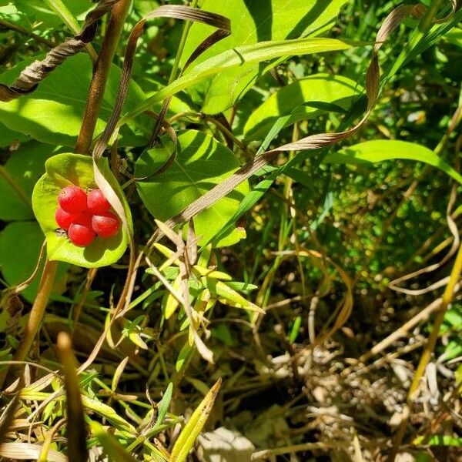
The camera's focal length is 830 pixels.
The green leaf at pixel x=239, y=61 length (centimetres)? Format: JSON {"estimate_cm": 6.6}
width of the perfoliate leaf at pixel x=49, y=205 (centimetres)? Format: JSON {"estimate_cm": 2.7}
Tell me how wide the cluster of red berries at pixel x=85, y=215 is. [centimetres] Format: JSON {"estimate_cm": 2.0}
What distance is the cluster of red berries at pixel x=85, y=215 from the camera at (centimetres)? Format: JSON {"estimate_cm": 24.3}
Quick one: depth of the glossy red fruit at pixel x=72, y=199 (centimetres)? Format: JSON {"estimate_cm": 24.2}
